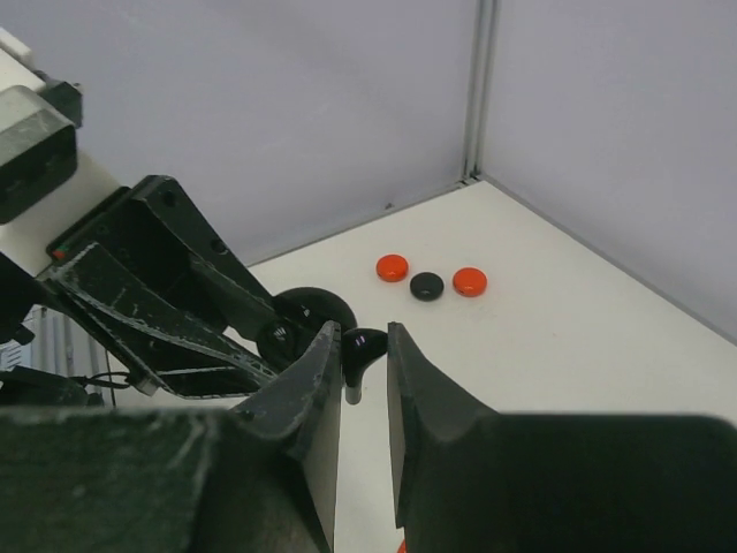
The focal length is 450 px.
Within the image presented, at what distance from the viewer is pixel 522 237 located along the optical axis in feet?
2.412

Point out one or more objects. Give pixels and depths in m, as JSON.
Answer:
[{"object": "single black earbud", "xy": [364, 343], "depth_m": 0.145}]

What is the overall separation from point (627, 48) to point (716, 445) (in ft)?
2.244

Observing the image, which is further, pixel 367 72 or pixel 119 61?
pixel 367 72

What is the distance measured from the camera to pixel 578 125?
0.669 meters

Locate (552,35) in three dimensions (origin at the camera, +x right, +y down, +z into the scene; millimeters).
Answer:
(268, -360, 654)

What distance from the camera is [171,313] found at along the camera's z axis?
21.0 centimetres

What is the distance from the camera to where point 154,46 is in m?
0.549

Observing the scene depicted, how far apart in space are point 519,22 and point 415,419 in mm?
785

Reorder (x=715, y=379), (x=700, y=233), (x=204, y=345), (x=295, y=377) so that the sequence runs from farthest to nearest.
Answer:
(x=700, y=233)
(x=715, y=379)
(x=204, y=345)
(x=295, y=377)

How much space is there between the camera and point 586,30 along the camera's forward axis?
604 millimetres

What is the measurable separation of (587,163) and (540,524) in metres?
0.750

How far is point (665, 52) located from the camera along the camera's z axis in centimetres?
52.8

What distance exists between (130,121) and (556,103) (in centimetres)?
61.8

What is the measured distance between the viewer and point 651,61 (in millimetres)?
546

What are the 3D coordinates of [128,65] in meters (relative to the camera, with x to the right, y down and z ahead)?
(-0.299, -0.265, 0.547)

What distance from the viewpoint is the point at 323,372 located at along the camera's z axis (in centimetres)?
9.9
